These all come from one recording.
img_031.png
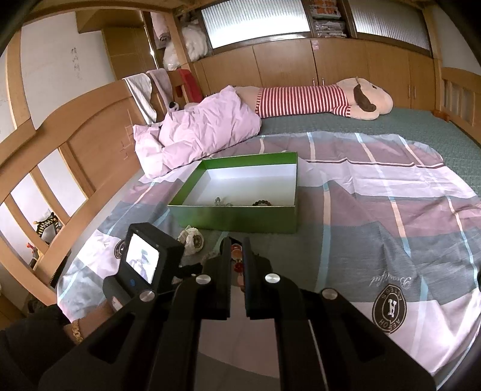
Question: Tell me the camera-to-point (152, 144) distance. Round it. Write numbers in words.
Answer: Sixty-eight centimetres.

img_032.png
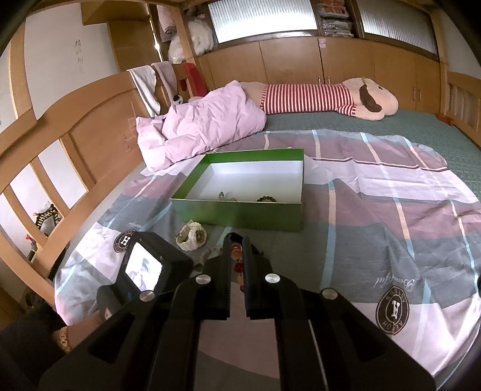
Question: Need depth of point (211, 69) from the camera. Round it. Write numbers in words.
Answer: One hundred eight centimetres.

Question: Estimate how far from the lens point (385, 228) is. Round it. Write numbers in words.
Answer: Twenty-five centimetres.

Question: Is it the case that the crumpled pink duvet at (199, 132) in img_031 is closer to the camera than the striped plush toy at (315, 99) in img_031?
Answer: Yes.

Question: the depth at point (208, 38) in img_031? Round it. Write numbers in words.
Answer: Ninety-six centimetres.

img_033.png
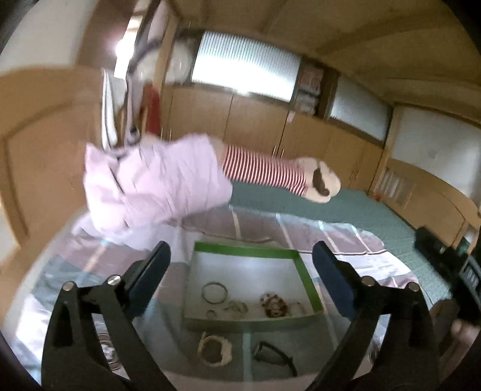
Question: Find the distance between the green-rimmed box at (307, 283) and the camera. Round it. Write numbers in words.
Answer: Thirty-eight centimetres.

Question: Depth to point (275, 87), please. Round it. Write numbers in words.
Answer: One hundred twelve centimetres.

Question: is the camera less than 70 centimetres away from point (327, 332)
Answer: Yes.

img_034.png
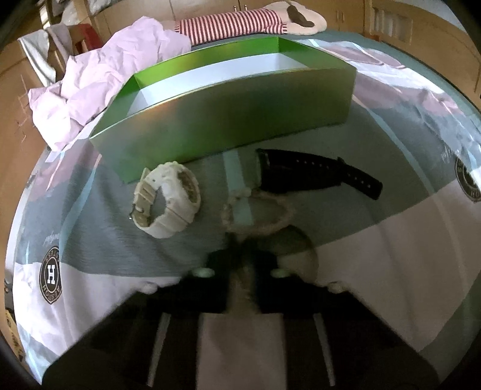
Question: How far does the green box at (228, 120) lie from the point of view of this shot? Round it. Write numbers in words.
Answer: Fifteen centimetres.

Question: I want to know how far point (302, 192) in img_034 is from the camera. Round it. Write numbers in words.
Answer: Fourteen centimetres.

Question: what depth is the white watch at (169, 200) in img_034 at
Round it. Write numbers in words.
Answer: Twelve centimetres.

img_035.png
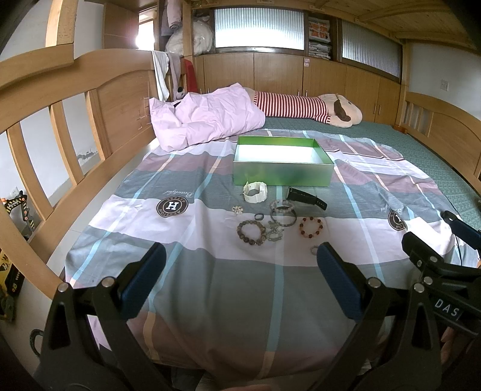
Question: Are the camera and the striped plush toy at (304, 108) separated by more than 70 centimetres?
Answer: Yes.

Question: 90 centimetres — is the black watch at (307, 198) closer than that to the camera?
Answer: Yes.

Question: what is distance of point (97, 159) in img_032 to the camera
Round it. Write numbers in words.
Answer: Fifty-three centimetres.

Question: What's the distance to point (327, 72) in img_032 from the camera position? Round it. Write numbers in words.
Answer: Eighty-eight centimetres.

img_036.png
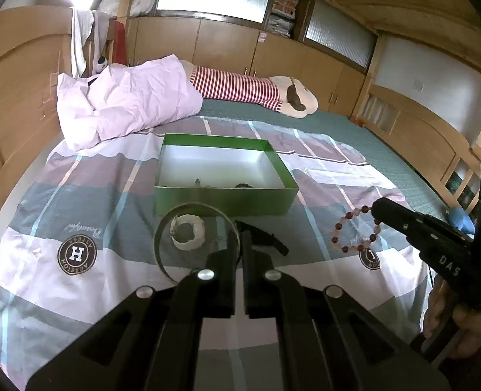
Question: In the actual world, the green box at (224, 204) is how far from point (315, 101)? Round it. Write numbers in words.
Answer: One hundred eight centimetres.

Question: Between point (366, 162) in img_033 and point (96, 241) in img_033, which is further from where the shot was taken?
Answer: Point (366, 162) in img_033.

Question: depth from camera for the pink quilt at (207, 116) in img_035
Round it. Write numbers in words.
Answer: Seventy-four centimetres.

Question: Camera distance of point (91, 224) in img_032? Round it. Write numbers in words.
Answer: Fifty centimetres.

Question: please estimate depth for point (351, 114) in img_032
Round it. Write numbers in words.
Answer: Seventy-three centimetres.

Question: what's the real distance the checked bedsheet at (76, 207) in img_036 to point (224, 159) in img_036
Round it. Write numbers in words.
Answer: Thirty-eight centimetres.

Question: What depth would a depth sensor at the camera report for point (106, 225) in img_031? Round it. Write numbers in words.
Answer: Fifty-two centimetres.

